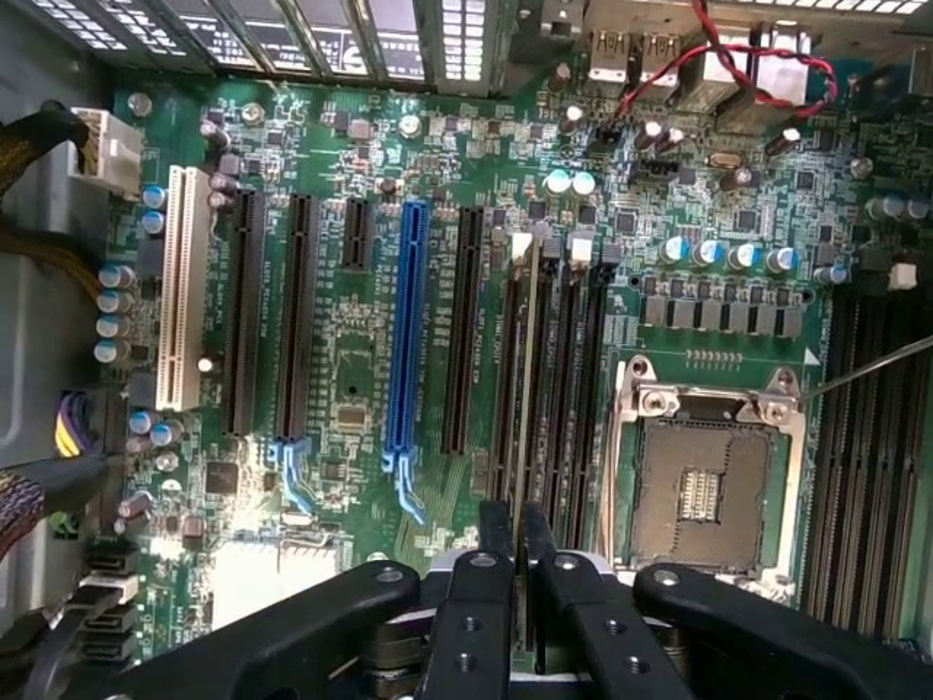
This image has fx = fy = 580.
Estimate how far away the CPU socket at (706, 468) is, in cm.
22.6
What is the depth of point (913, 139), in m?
0.214
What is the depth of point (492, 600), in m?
0.095
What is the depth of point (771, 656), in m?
0.083
